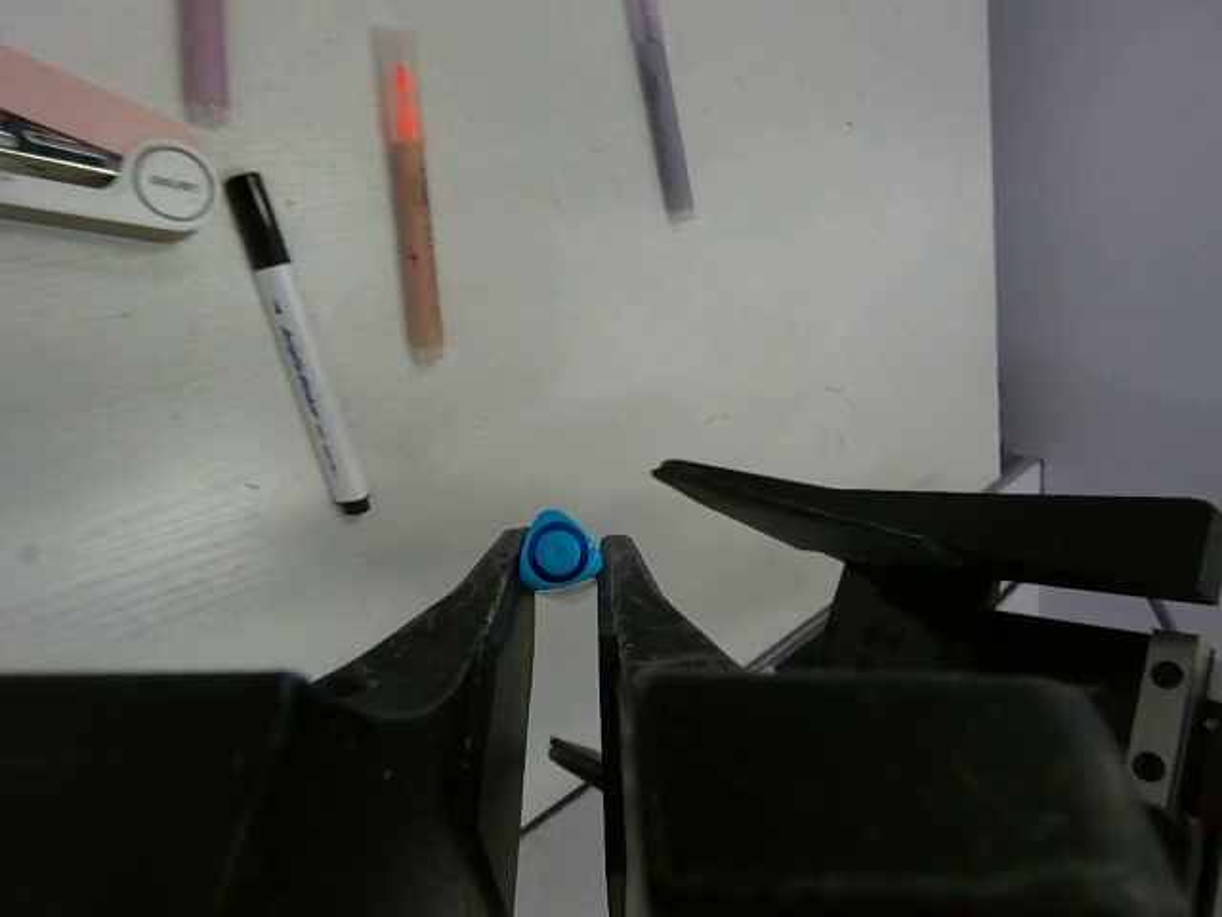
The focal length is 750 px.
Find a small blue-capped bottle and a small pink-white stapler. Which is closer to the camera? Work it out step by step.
Small blue-capped bottle: pixel (562, 558), depth ~ 12.8 cm
Small pink-white stapler: pixel (90, 161), depth ~ 20.2 cm
Compare the depths: 12.8 < 20.2
Answer: small blue-capped bottle
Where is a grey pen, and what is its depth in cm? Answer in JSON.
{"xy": [673, 157], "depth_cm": 35.8}
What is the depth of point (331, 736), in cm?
4.3
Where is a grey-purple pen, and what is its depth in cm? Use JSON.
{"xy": [205, 67], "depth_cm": 23.0}
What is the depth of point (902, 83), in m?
0.482
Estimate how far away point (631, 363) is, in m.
0.367
